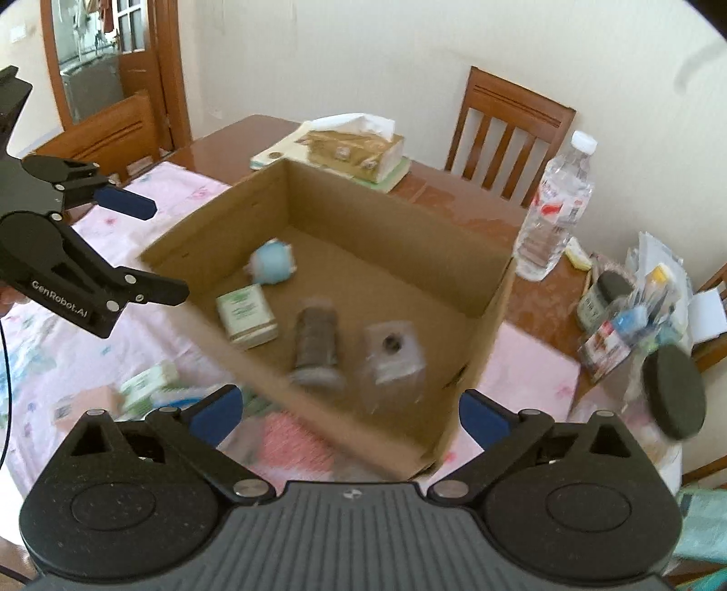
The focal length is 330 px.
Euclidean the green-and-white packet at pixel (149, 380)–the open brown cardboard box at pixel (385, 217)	29cm
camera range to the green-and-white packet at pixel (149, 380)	27cm
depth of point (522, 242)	42cm
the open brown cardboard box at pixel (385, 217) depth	35cm
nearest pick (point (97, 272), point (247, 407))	Point (97, 272)
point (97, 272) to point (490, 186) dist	126cm
